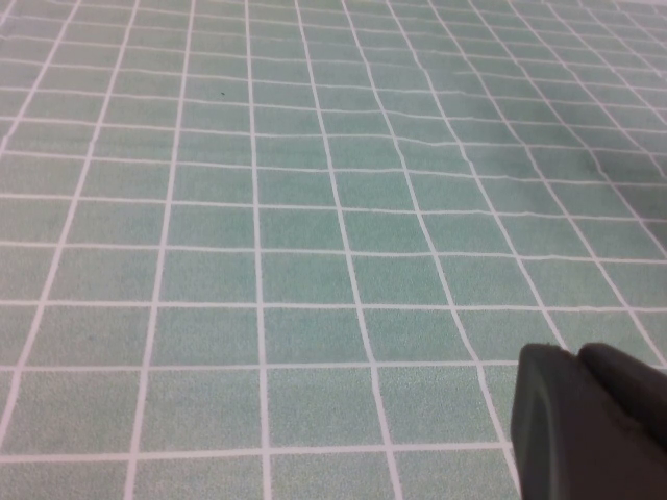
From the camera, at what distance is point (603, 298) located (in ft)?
1.026

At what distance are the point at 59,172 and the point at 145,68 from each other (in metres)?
0.131

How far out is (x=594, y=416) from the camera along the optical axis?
0.280ft

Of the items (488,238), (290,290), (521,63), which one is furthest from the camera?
(521,63)

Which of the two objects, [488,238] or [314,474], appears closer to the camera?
[314,474]

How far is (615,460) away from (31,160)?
1.094ft

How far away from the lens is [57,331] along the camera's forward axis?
10.01 inches

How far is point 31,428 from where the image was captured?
0.726 ft

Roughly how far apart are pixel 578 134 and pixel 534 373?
38.1 cm

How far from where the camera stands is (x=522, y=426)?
10.9cm

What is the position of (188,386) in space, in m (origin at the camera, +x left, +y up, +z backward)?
(0.054, -0.049, -0.243)

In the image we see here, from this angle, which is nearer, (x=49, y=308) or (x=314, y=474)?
(x=314, y=474)

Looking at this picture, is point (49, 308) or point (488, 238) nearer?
point (49, 308)

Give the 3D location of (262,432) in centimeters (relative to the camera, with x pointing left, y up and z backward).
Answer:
(2.5, -6.4, -23.2)

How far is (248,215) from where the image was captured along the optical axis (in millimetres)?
326

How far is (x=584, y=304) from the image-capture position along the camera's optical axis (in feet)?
1.009

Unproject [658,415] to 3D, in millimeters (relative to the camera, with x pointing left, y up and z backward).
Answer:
(-44, -21, -85)

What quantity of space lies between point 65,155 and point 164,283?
11.5cm

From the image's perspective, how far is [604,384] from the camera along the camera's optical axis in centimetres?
9.4

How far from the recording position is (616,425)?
0.083 meters

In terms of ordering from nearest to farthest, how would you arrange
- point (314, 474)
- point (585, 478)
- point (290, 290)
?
point (585, 478)
point (314, 474)
point (290, 290)

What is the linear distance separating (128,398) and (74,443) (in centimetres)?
2.4

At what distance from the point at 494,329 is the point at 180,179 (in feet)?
0.596
